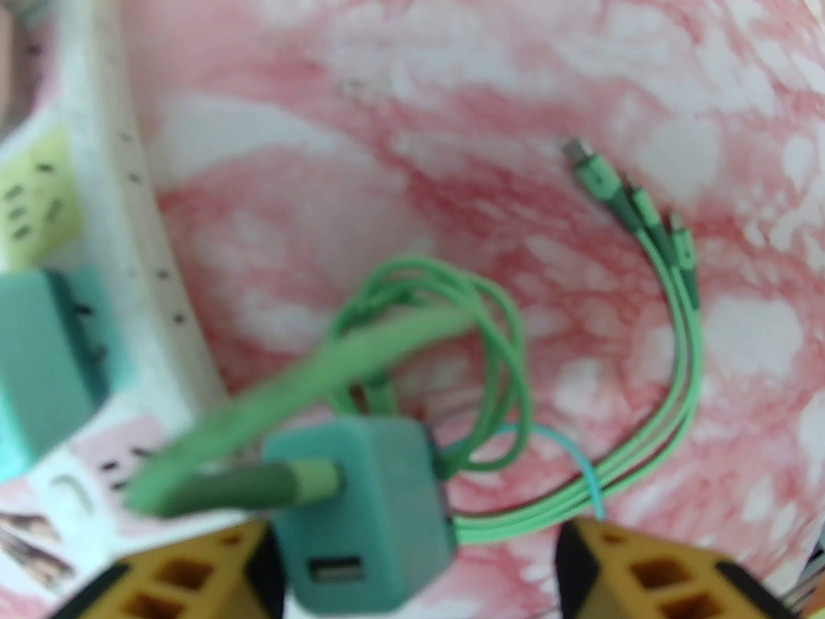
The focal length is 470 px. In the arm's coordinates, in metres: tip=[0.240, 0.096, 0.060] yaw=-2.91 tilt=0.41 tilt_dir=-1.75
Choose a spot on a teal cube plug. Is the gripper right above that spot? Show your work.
Teal cube plug: at (366, 514)
Where the gripper would land: (397, 451)
Offset right in the image ≈ -0.014 m
Offset up in the image ≈ 0.019 m (measured in the arm's xy plane; from this camera angle, the point appears below the landing spot)
Image right, in the arm's axes = (cos(yaw), sin(yaw)) = (cos(-2.91), sin(-2.91)) = (-0.973, -0.230)
Image up, in the arm's axes = (-sin(yaw), cos(yaw)) = (0.230, -0.973)
Move = offset right × image right + offset up × image up = -0.014 × (-0.973, -0.230) + 0.019 × (0.230, -0.973) = (0.018, -0.015) m
Goal = tip + move = (0.240, 0.096) + (0.018, -0.015) = (0.258, 0.081) m
Distance to move = √(0.018² + (-0.015)²) = 0.023 m
Lined up (within 0.02 m)? 0.023 ≥ 0.02, so no
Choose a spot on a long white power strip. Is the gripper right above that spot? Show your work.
Long white power strip: at (134, 260)
Where the gripper would land: (397, 451)
Offset right in the image ≈ -0.070 m
Offset up in the image ≈ 0.064 m
Image right, in the arm's axes = (cos(yaw), sin(yaw)) = (cos(-2.91), sin(-2.91)) = (-0.973, -0.230)
Image up, in the arm's axes = (-sin(yaw), cos(yaw)) = (0.230, -0.973)
Move = offset right × image right + offset up × image up = -0.070 × (-0.973, -0.230) + 0.064 × (0.230, -0.973) = (0.083, -0.046) m
Goal = tip + move = (0.240, 0.096) + (0.083, -0.046) = (0.323, 0.050) m
Distance to move = √(0.083² + (-0.046)²) = 0.095 m
Lined up (within 0.02 m)? 0.095 ≥ 0.02, so no
